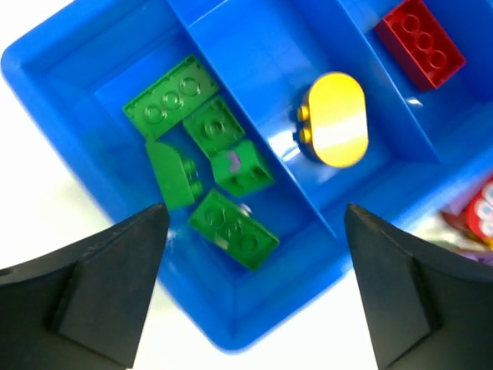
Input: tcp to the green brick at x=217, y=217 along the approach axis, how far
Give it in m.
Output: 0.048 meters.
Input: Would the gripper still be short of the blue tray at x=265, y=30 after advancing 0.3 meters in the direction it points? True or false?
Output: False.
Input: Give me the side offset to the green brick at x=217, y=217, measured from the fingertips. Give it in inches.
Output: Left by 1.2 inches.
